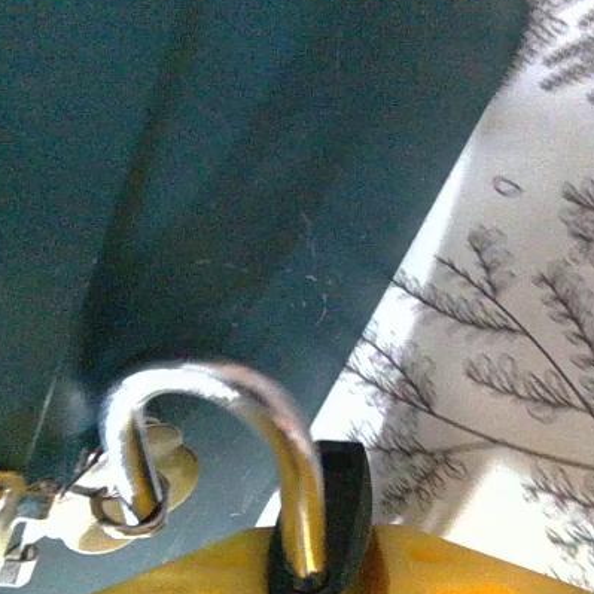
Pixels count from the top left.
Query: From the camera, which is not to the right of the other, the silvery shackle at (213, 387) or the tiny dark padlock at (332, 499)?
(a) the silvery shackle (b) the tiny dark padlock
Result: a
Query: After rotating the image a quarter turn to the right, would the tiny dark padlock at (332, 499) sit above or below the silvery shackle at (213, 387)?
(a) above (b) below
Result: b
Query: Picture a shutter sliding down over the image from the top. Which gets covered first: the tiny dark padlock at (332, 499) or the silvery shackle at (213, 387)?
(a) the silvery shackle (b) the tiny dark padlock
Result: a
